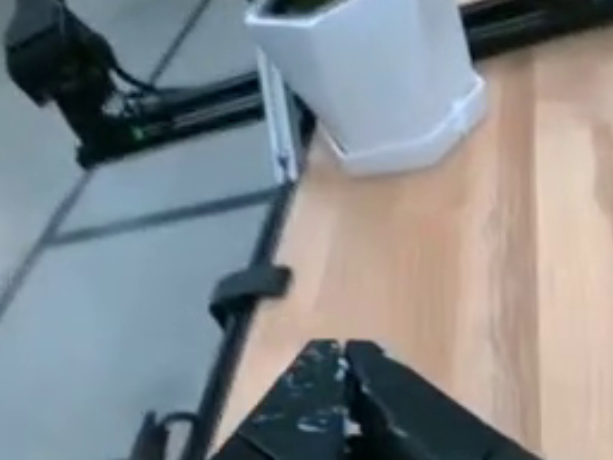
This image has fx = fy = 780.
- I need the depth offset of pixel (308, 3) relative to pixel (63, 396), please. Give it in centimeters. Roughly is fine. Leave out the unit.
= -133
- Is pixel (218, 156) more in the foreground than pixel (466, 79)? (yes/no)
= No.
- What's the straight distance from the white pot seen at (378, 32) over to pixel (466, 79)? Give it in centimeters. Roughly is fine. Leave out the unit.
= 10
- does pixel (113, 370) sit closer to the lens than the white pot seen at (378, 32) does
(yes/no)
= No.
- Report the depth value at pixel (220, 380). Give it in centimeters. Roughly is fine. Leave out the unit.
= 49
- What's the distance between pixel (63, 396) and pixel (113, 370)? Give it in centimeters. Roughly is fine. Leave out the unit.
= 14
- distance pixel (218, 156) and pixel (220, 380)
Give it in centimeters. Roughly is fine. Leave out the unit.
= 205
